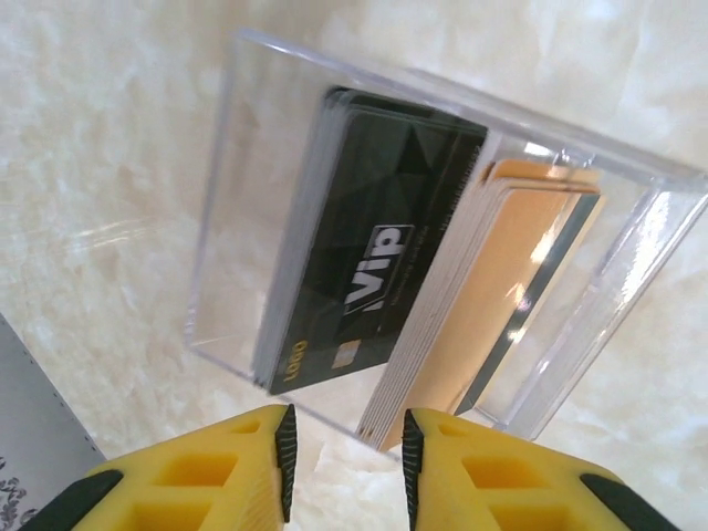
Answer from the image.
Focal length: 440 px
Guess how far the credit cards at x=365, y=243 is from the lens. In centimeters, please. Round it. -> ~12 centimeters
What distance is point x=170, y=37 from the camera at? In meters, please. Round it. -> ~0.20 meters
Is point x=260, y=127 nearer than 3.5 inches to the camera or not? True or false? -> false
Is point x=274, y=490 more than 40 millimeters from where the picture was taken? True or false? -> true
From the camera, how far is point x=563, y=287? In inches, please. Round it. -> ~6 inches
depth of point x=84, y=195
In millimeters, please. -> ~270 millimeters
